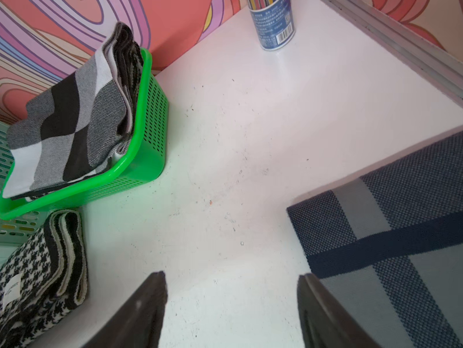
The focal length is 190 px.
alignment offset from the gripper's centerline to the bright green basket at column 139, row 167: 0.157 m to the left, then 0.042 m down.
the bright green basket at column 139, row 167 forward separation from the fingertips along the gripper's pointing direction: 0.219 m.
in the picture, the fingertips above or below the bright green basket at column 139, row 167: Below.
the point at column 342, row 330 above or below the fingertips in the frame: Below.
